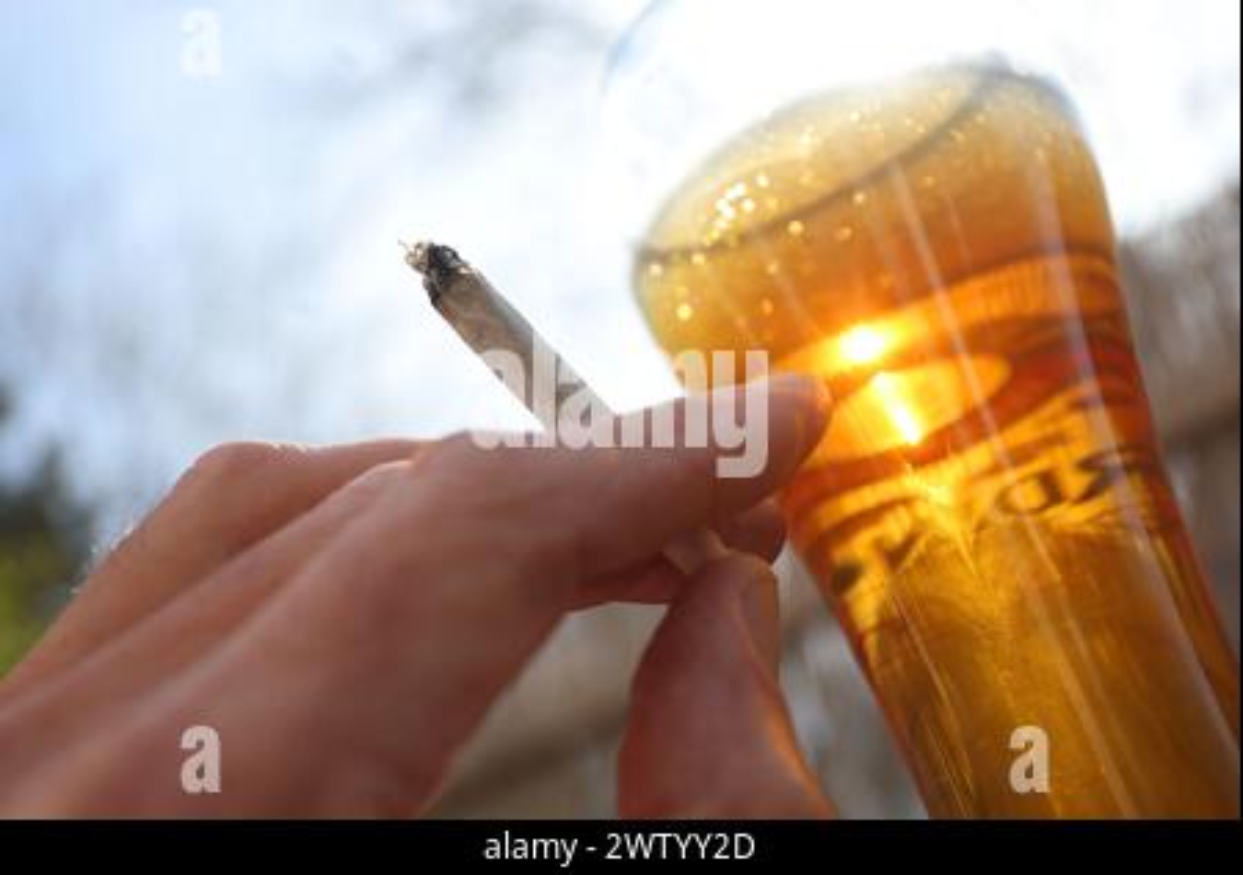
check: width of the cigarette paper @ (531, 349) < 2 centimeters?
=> yep
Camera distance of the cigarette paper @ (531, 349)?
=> Maybe 30.2 centimeters.
